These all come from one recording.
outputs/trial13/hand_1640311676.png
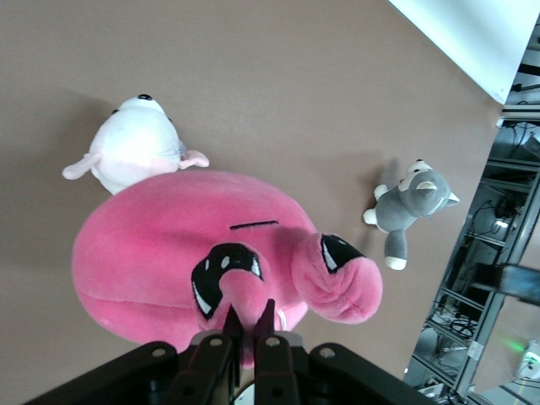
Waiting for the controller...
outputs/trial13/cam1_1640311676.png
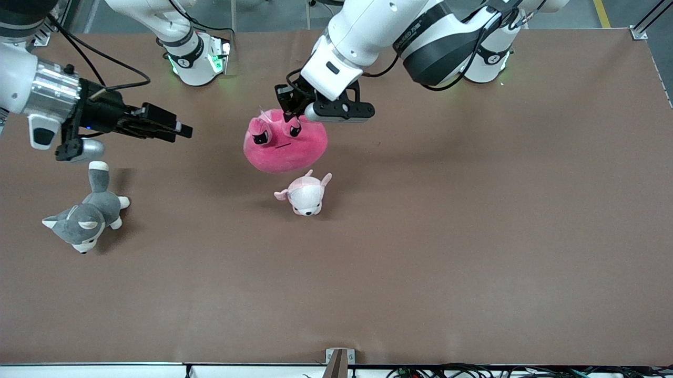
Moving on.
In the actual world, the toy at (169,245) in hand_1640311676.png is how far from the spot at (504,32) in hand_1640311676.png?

approximately 120.8 centimetres

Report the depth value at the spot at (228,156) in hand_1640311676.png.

approximately 60.4 centimetres

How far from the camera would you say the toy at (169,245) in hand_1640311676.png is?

approximately 20.2 centimetres

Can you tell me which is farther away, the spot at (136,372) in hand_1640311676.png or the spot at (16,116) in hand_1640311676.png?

the spot at (16,116) in hand_1640311676.png

